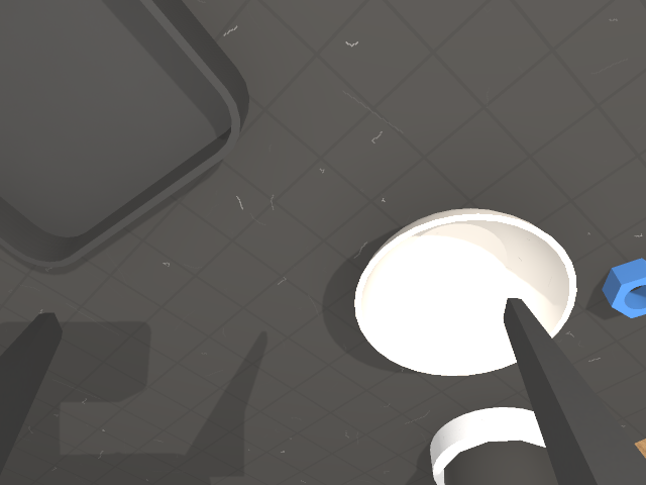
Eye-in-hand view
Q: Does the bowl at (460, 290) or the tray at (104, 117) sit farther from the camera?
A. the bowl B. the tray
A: A
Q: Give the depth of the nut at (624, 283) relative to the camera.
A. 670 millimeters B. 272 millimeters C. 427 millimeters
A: B
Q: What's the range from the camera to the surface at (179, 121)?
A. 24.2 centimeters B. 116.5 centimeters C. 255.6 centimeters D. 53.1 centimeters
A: A
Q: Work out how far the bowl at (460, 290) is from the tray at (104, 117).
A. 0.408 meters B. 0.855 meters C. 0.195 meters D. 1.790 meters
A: C
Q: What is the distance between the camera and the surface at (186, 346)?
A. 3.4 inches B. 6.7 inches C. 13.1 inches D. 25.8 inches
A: C
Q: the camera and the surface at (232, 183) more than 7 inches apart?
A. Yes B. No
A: A
